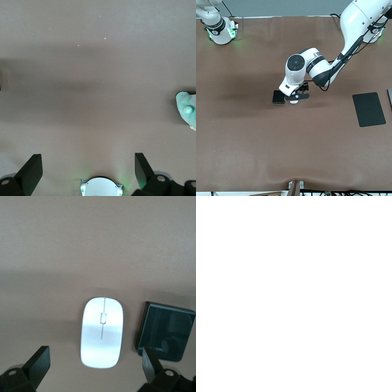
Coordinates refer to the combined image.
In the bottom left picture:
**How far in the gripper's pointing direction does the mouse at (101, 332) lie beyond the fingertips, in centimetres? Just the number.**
5.4

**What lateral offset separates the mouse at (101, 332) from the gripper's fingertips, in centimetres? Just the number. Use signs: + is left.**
-0.4

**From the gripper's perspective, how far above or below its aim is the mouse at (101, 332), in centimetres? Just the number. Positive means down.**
-0.6

